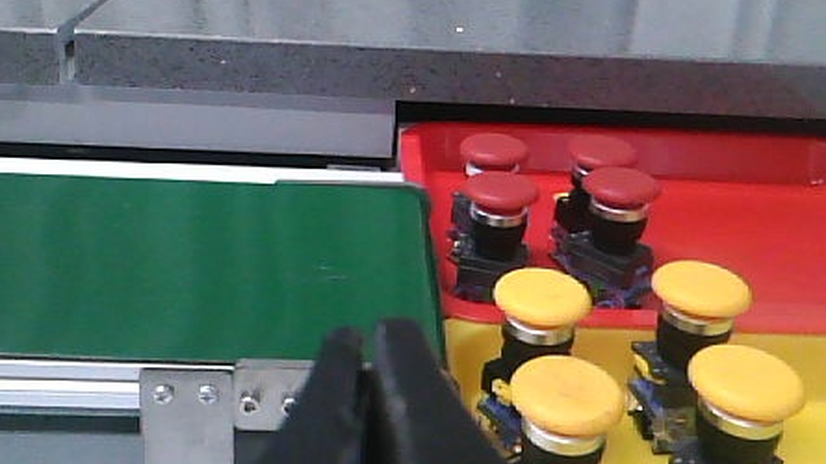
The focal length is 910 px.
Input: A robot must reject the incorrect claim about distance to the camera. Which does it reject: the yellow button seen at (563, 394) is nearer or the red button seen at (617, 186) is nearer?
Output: the red button is nearer
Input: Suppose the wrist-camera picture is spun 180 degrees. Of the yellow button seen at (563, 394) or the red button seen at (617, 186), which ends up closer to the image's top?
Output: the yellow button
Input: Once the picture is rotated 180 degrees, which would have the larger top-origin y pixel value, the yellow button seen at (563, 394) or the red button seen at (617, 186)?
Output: the red button
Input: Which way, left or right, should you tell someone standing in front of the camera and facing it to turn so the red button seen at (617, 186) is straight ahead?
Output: left
